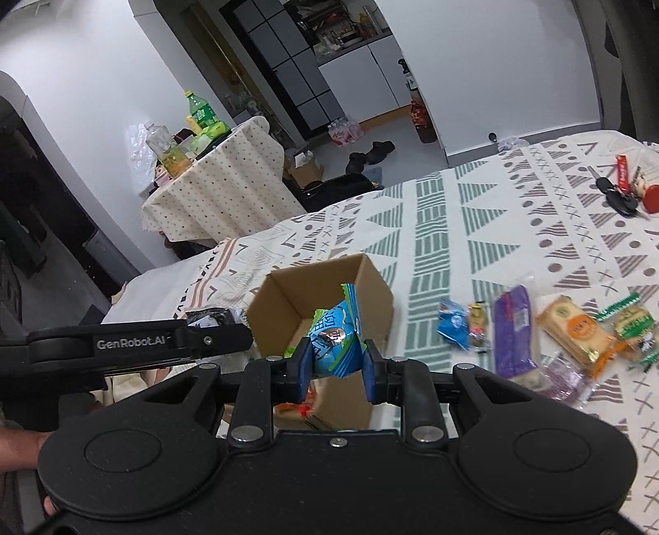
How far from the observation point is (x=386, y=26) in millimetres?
2249

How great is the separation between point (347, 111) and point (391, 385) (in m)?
2.934

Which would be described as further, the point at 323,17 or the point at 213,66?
the point at 213,66

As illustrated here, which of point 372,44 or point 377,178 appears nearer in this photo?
point 377,178

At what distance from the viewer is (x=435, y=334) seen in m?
0.342

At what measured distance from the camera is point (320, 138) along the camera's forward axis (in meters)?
3.222

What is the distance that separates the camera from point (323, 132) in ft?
10.964

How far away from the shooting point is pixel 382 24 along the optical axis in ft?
7.369

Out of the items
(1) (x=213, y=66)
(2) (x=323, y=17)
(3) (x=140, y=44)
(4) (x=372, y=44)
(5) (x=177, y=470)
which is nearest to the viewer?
(5) (x=177, y=470)

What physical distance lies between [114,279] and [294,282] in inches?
100.96

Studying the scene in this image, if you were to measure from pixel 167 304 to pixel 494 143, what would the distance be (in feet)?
5.257

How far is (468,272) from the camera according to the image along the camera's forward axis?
1.238 feet

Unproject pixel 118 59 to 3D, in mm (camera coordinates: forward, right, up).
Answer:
(1177, -1362, 1302)

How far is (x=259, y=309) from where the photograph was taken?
40.2cm

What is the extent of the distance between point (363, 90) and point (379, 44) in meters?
0.476

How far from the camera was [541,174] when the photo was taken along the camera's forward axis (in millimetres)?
423

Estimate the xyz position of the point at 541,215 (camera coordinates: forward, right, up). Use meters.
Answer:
(0.370, 0.296, 0.078)

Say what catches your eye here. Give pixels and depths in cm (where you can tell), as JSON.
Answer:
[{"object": "box walls", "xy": [370, 283], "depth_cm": 34.2}, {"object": "purple roll", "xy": [514, 329], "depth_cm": 25.7}, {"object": "small blue packet", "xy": [453, 323], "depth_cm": 30.6}, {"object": "orange-labelled cake", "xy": [577, 329], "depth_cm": 22.1}, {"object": "blue snack packet", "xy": [333, 341], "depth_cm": 13.1}, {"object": "keys", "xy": [618, 197]}]
